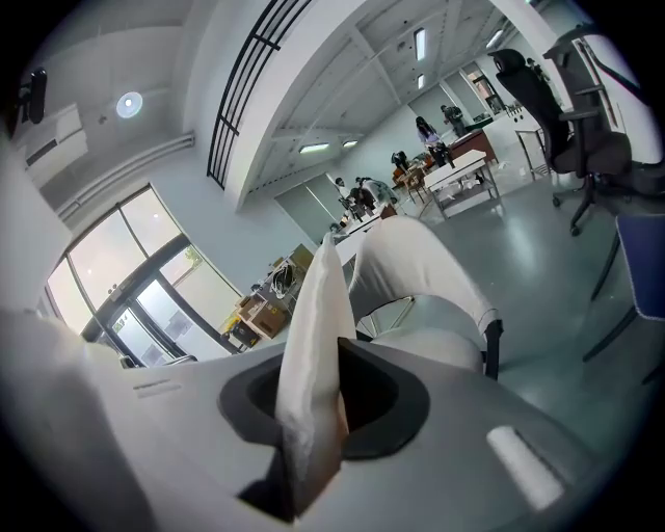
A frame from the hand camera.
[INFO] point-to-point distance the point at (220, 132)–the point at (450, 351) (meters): 4.09
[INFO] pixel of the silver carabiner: silver carabiner not found
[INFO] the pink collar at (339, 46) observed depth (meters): not visible
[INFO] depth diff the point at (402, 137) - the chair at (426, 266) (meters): 4.05
